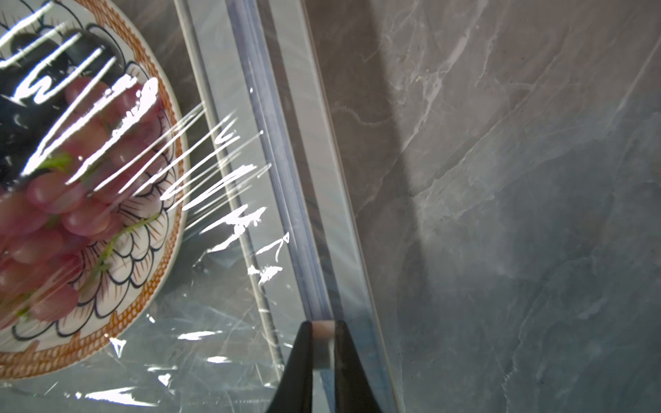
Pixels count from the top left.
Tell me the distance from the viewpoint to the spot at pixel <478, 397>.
Roughly 179mm from the viewpoint.

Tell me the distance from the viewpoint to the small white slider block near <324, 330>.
Roughly 89mm from the viewpoint.

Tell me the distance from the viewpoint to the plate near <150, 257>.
Roughly 134mm from the viewpoint.

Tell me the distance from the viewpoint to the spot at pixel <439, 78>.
Roughly 158mm from the viewpoint.

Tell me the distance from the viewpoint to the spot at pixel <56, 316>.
Roughly 130mm from the viewpoint.

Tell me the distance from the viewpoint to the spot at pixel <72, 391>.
Roughly 165mm from the viewpoint.

